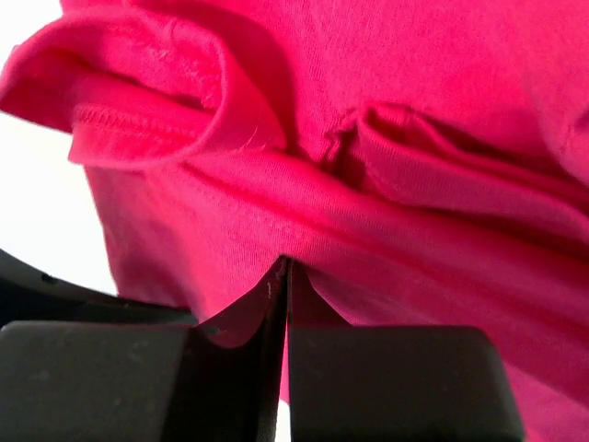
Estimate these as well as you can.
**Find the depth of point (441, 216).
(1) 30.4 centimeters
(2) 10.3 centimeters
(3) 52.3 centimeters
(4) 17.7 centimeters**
2

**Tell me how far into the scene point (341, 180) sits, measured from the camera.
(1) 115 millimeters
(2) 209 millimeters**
1

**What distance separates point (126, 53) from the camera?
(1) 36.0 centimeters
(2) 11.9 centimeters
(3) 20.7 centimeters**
2

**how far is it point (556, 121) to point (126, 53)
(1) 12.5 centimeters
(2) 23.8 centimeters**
1

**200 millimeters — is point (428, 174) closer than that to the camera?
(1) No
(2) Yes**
2

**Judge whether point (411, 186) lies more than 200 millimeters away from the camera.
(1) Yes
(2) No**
2

